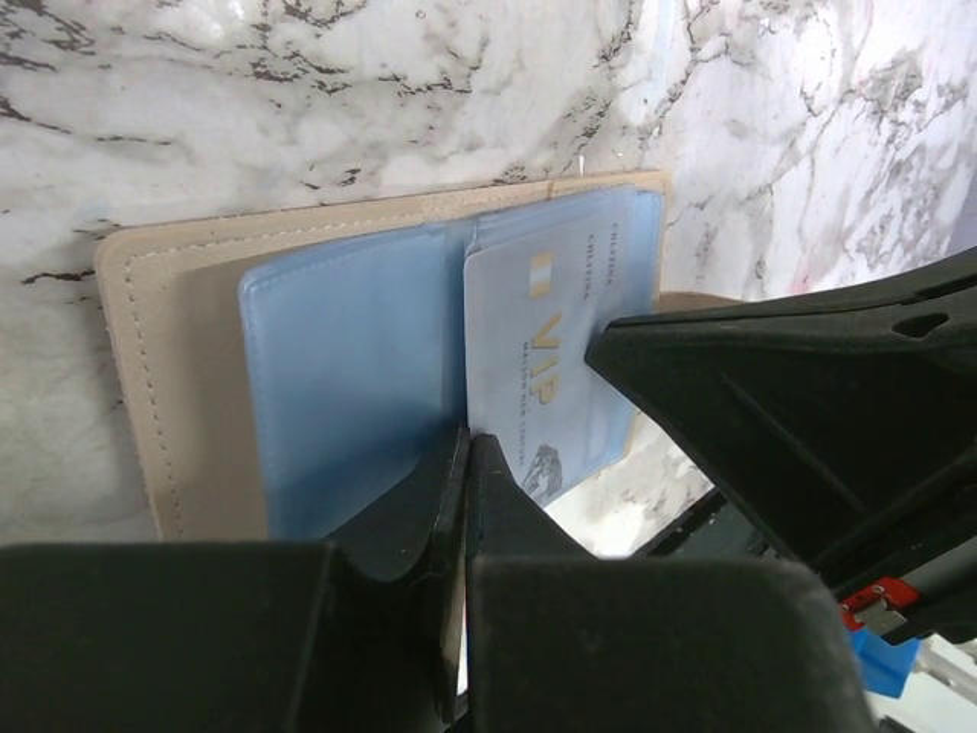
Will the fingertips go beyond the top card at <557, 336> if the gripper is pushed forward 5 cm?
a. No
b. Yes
b
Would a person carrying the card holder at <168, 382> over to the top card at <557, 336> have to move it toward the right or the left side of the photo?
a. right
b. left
a
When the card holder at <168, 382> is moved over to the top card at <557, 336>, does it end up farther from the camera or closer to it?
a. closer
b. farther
b
